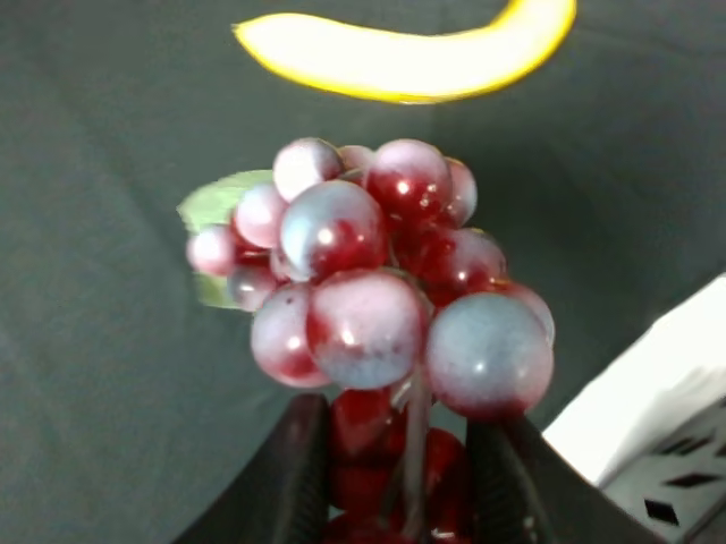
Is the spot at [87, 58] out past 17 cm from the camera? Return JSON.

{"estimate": true}

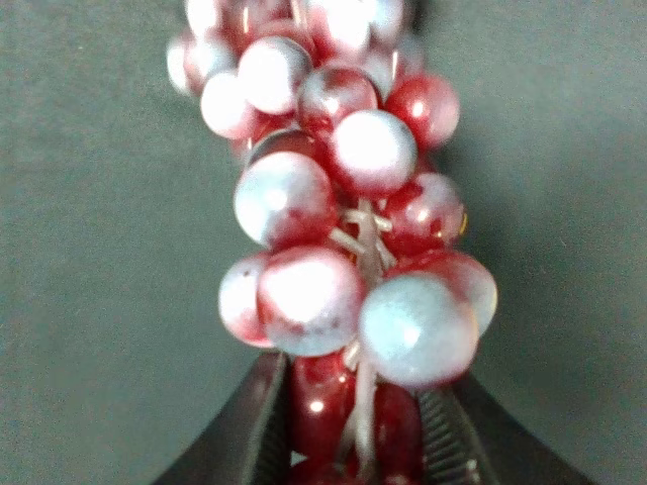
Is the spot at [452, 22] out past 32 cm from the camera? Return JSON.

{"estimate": false}

